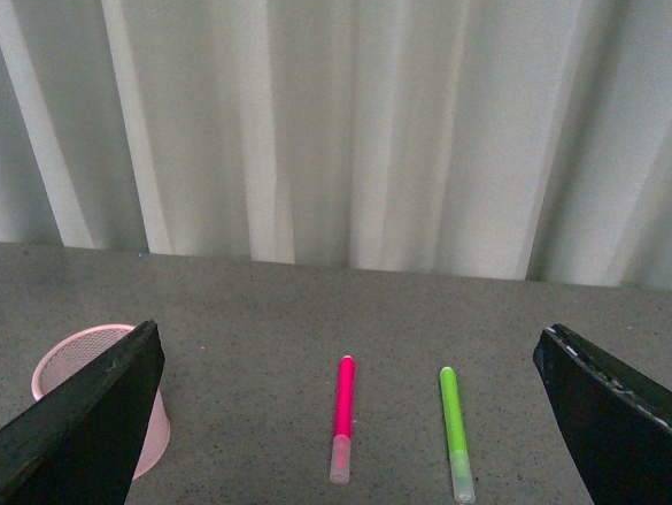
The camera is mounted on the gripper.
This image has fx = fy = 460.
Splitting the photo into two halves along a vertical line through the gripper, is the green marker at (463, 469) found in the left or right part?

right

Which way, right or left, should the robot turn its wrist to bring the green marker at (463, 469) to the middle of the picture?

right

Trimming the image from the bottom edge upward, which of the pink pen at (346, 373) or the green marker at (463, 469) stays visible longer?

the pink pen

